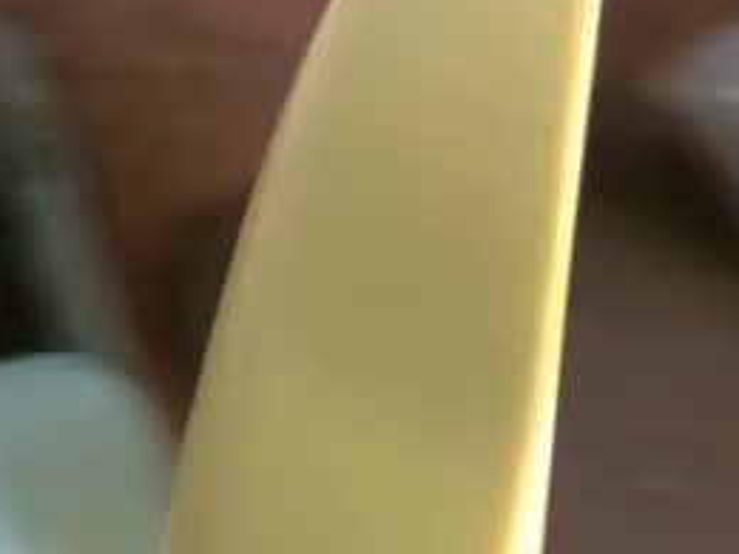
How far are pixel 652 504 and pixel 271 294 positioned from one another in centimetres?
39.5

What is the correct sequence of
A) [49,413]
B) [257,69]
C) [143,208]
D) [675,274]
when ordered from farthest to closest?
[675,274] > [257,69] > [143,208] > [49,413]

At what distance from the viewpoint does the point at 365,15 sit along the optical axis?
8.4 centimetres

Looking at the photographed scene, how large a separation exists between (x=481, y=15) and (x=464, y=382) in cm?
3.2

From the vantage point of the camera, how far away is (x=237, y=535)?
6.8cm

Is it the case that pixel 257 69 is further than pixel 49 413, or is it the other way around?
pixel 257 69

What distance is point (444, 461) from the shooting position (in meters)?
0.07

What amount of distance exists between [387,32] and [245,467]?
3.9 centimetres

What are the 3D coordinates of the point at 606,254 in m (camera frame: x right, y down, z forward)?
(0.113, -0.011, 0.475)

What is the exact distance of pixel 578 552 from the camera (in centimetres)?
41.2

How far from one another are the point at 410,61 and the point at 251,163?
1.155 feet

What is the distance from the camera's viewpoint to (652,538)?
427 mm

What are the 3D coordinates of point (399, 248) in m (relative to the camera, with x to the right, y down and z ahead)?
(0.002, -0.002, 0.073)

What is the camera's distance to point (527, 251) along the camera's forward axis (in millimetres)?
70

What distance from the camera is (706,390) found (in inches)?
18.34

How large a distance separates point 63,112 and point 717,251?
1.085 feet

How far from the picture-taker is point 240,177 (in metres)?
0.42

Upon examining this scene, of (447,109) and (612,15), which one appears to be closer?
(447,109)

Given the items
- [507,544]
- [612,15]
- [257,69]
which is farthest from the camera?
[612,15]

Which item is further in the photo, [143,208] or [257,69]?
[257,69]

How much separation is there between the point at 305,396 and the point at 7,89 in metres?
0.26

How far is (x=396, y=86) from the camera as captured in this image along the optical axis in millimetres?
79

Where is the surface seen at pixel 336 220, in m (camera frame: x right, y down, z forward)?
(-0.003, -0.005, 0.075)
